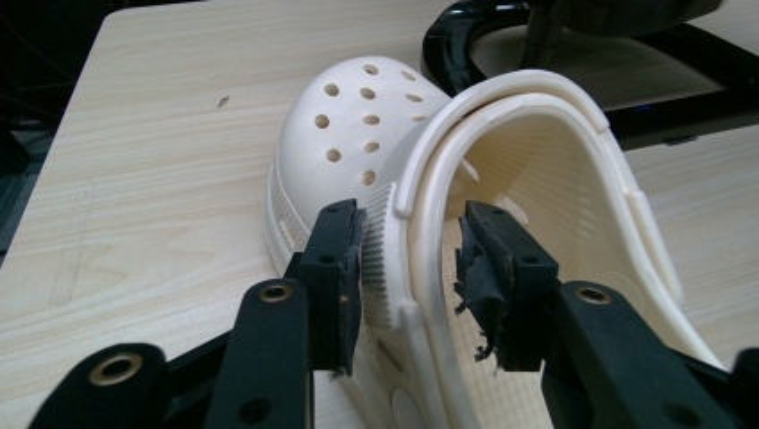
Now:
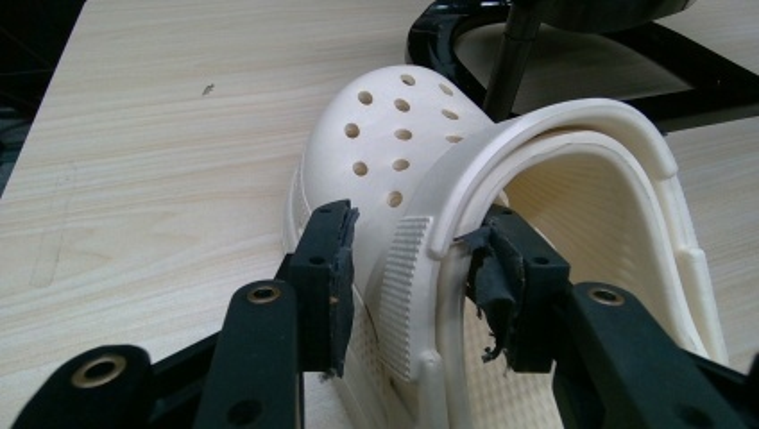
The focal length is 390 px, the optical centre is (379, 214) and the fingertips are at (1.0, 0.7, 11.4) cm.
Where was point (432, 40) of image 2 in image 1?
[447, 45]
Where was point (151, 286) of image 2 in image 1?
[167, 304]
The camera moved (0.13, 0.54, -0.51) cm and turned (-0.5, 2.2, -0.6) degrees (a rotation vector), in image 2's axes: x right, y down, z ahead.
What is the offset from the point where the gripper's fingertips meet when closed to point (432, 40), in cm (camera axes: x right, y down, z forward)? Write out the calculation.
Same point in image 1: (447, 45)
Lens distortion: small
Without the rotation = (447, 45) rotated by (0.5, -2.2, 0.6) degrees = (434, 43)
Shift in y = 43 - 40 = 3 px, too small to triangulate
Depth by eye ≈ 32.5 cm
Right of the camera ≈ 4.4 cm
Down from the camera ≈ -14.7 cm
From the fingertips = (right, down, depth) - fingertips = (4.4, -14.7, 32.5) - (1.0, 0.7, 11.4) = (3.4, -15.4, 21.1) cm
If I closed now, would that point be between the fingertips? no
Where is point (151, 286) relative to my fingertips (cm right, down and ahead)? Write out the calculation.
Same point in image 1: (167, 304)
Lens distortion: small
Without the rotation = (167, 304) rotated by (0.5, -2.2, 0.6) degrees = (147, 300)
Shift in y = 300 - 286 = 14 px
Pixels from centre = 300 - 214 = 86 px
Depth = (focal length * move down - pixels from centre * move ahead) / shift = (390 * 0.54 - 86 * (-0.51)) / 14 = (210.6 - (-43.86)) / 14 = 254.46 / 14 = 18.2 cm
Right of the camera ≈ -10.8 cm
Down from the camera ≈ 3.4 cm
From the fingertips = (right, down, depth) - fingertips = (-10.8, 3.4, 18.2) - (1.0, 0.7, 11.4) = (-11.8, 2.7, 6.8) cm
If I closed now, would that point be between the fingertips? no
